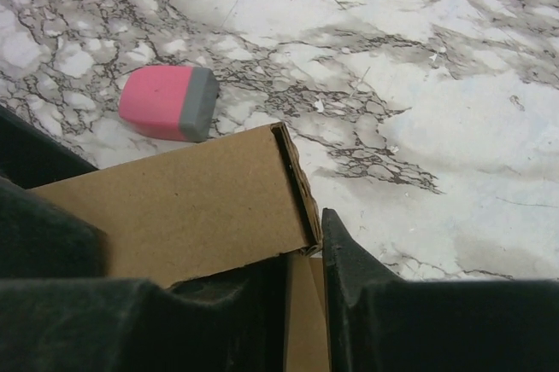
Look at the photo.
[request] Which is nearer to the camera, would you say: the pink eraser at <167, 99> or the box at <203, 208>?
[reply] the box
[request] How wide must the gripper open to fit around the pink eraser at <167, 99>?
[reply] 55 mm
